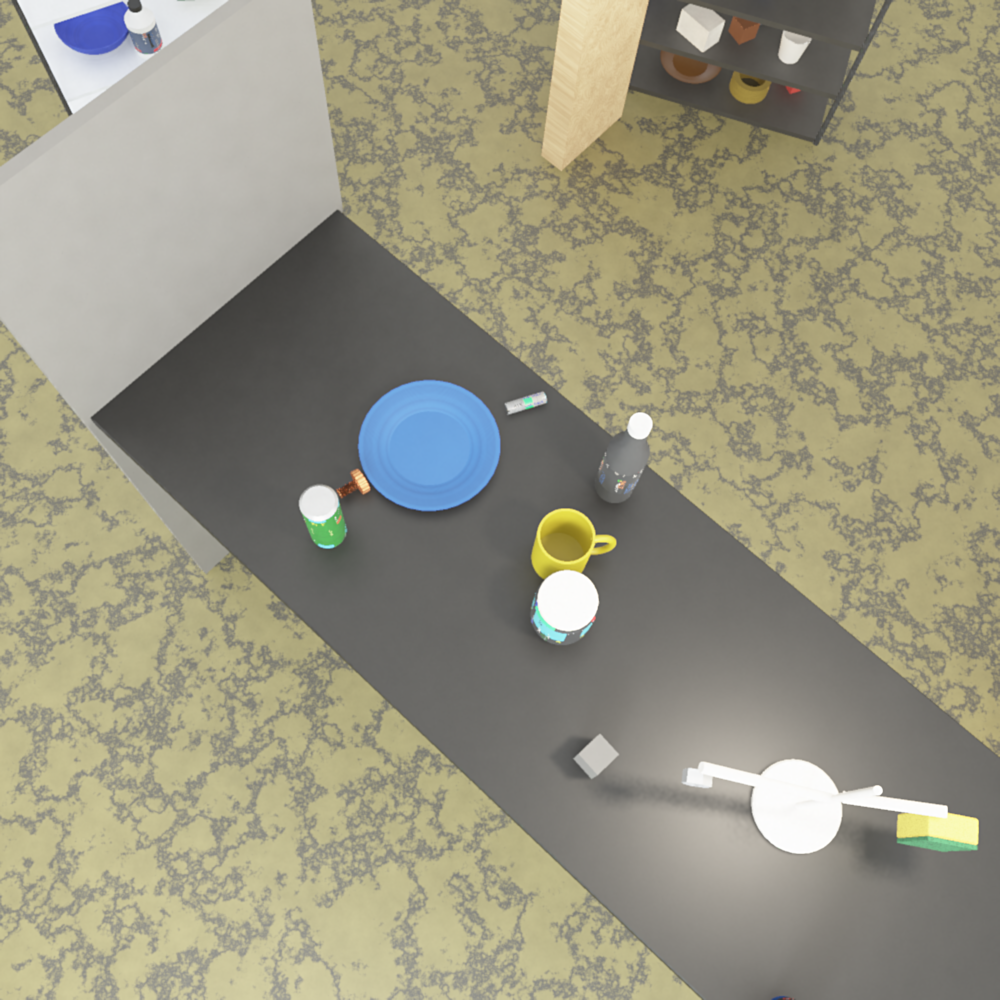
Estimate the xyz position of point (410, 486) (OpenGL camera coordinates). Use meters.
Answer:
(-0.136, 0.021, -1.554)

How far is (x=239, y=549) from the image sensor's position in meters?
1.514

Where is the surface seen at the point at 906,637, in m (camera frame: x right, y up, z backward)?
(0.956, -0.324, -2.404)

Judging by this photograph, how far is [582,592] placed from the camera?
141.5 centimetres

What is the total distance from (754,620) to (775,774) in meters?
0.223

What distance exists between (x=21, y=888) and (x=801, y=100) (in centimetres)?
280.2

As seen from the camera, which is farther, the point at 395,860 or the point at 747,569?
the point at 395,860

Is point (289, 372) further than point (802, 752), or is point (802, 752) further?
point (289, 372)

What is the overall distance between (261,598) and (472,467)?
38.51 inches

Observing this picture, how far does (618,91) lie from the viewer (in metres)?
2.740

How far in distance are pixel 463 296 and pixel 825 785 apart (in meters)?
1.637

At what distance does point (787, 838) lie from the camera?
1399 millimetres

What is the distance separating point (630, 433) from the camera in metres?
1.373

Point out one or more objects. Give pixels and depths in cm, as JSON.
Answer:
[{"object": "block", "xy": [596, 756], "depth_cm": 137.9}, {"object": "bottle", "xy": [624, 460], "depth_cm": 142.8}]

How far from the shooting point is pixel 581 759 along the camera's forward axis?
138.9cm

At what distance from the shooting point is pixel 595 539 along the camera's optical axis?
145.3 centimetres

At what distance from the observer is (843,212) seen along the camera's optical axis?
110.63 inches

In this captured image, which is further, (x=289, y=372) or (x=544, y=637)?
(x=289, y=372)
